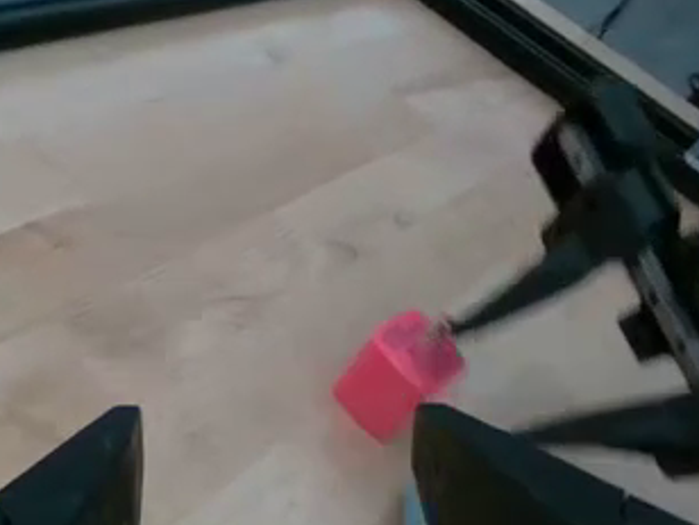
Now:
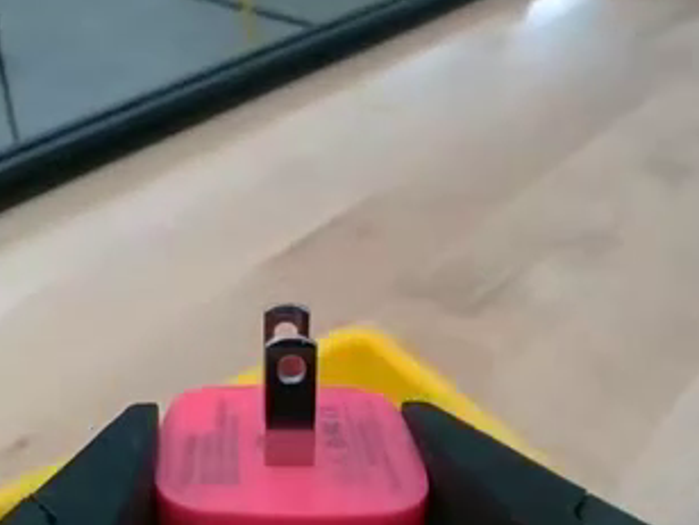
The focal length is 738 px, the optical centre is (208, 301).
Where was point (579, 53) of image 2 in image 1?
[341, 93]
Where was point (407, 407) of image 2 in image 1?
on the gripper
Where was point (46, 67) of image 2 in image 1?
out of view
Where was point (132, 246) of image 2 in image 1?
out of view
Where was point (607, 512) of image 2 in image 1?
on the gripper
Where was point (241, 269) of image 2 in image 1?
out of view
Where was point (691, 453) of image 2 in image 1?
out of view
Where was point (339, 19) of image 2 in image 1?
out of view
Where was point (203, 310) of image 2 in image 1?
out of view
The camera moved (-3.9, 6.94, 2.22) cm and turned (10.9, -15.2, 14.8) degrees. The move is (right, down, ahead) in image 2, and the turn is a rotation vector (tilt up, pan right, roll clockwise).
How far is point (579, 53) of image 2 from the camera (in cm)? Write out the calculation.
In image 1: (341, 93)
Lens distortion: small
Without the rotation = (341, 93) rotated by (-10.9, 15.2, -14.8) degrees = (503, 174)
Shift in y = 174 - 53 = 121 px
Pixels from centre = 174 - 301 = -127 px
Depth = (focal length * move down - pixels from centre * move ahead) / shift = (738 * 6.94 - (-127) * 2.22) / 121 = (5121.72 - (-281.94)) / 121 = 5403.66 / 121 = 44.7 cm
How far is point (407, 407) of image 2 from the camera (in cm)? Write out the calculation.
In image 1: it moves with the camera, so can't triangulate
Depth: about 10.4 cm
